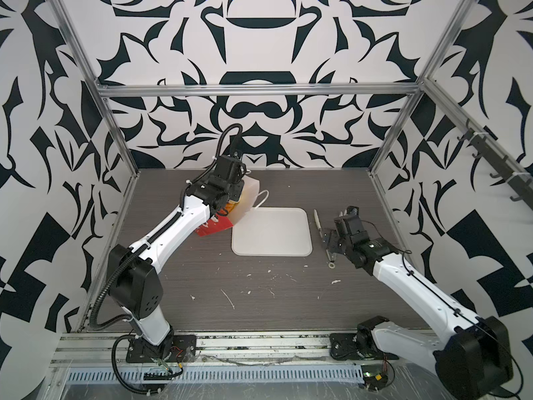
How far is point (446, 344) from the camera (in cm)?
43.5
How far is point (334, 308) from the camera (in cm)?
83.5
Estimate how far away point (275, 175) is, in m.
1.23
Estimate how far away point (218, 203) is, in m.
0.59
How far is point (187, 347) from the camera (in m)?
0.74
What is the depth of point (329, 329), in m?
0.79
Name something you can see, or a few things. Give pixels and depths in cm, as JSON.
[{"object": "small circuit board", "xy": [375, 377], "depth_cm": 71.1}]
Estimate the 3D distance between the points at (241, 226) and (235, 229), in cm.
2.6
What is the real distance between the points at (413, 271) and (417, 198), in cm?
55.8
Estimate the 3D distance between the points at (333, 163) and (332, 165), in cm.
1.8
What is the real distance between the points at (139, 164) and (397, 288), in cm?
117.2
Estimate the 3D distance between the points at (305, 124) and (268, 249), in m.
0.56
